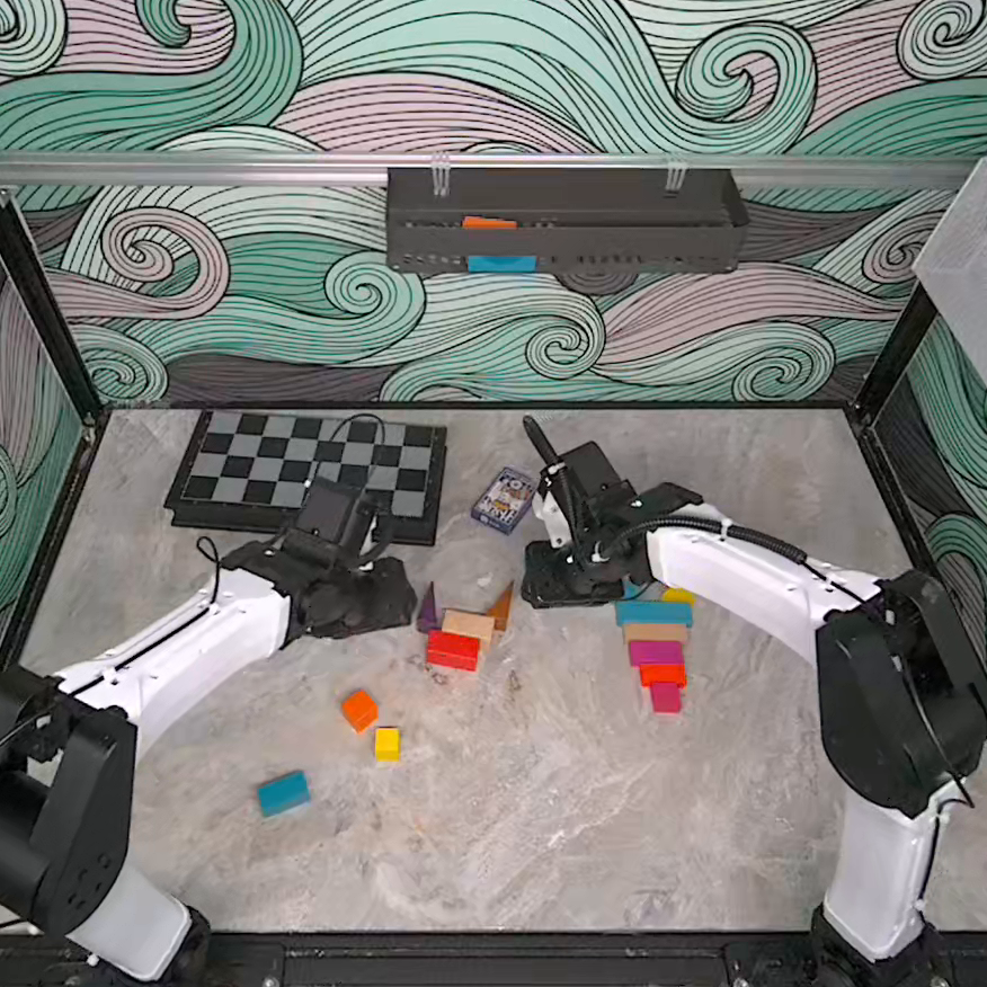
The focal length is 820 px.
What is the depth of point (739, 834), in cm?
84.2
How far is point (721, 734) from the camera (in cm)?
91.5
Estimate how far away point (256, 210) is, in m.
1.034
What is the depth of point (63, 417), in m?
1.213
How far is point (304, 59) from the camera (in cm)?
89.2
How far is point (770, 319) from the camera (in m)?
1.171
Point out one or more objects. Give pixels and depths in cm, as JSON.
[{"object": "magenta long block", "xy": [642, 651], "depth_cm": 97.9}, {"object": "teal small block", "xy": [293, 790], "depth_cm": 85.7}, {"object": "orange cube block", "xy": [361, 711], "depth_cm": 90.1}]
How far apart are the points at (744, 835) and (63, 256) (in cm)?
107.0
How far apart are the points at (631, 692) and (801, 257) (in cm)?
61.4
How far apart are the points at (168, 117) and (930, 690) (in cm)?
93.3
